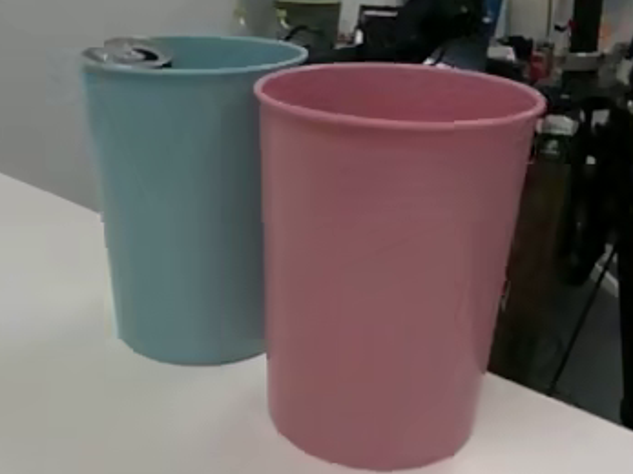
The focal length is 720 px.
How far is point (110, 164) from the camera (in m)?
0.493
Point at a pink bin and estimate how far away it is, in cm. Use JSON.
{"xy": [389, 226], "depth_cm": 37.1}
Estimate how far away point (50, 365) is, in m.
0.555
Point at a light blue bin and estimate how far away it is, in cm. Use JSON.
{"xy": [179, 170], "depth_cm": 47.7}
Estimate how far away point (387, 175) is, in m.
0.355
